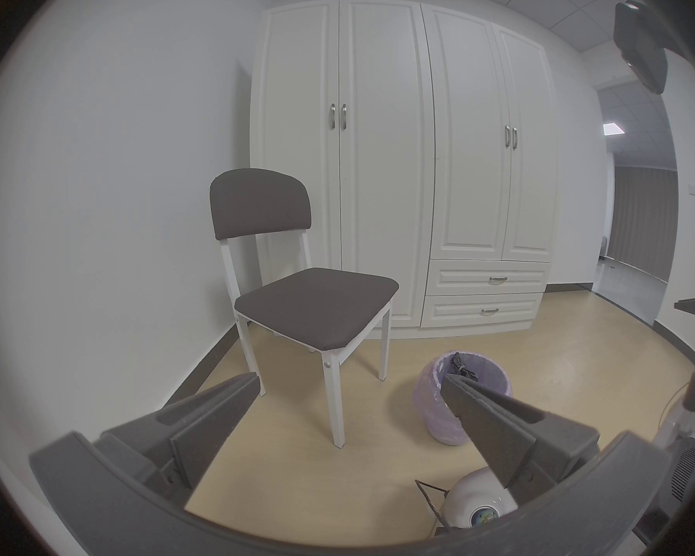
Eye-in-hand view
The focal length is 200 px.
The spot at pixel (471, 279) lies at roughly 0.90 metres from the camera.
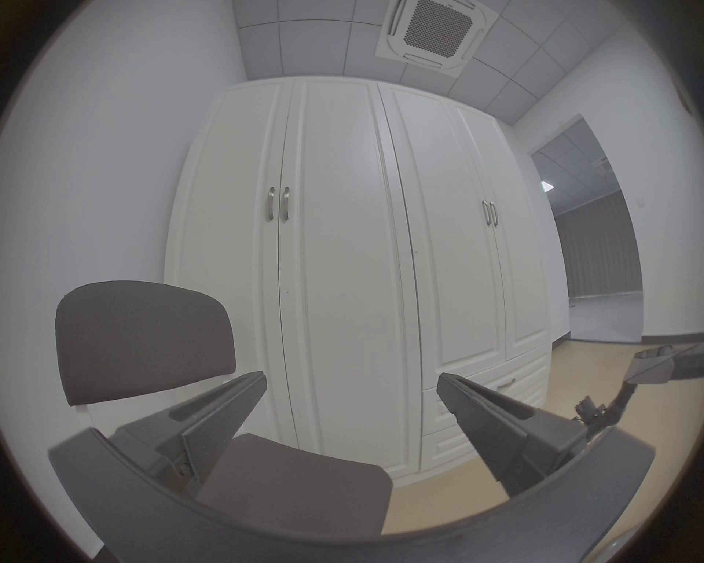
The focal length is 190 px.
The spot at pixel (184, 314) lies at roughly 0.31 metres from the camera.
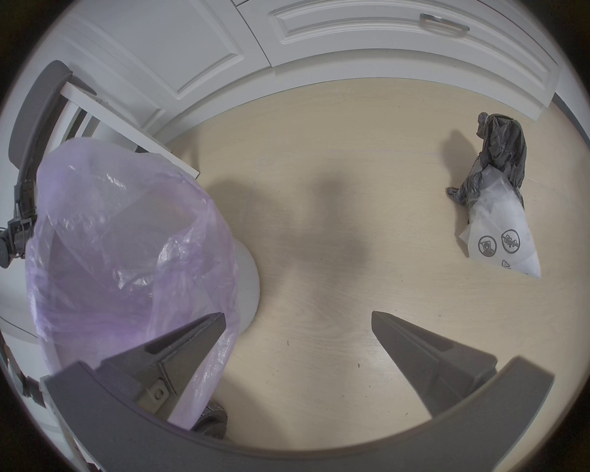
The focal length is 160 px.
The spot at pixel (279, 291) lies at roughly 0.23 metres from the camera.
